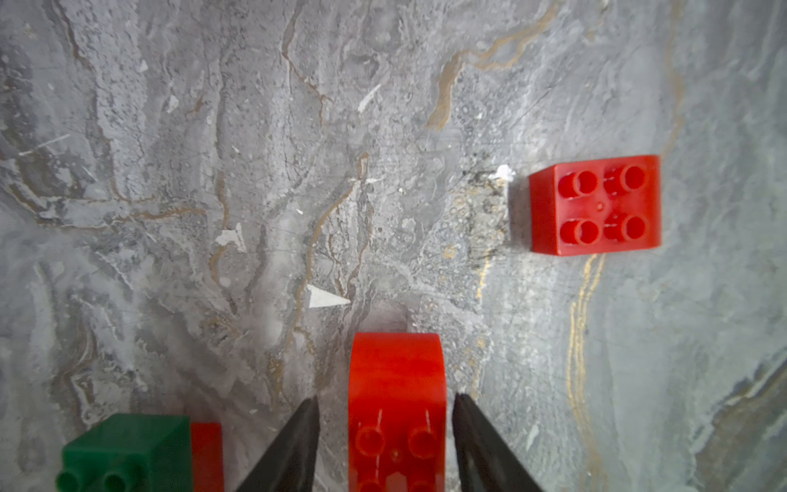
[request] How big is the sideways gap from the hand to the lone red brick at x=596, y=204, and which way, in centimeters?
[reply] 7.7 centimeters to the right.
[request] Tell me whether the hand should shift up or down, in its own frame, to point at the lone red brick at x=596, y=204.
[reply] Up.
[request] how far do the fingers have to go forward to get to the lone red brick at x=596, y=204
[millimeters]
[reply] 35 millimeters.
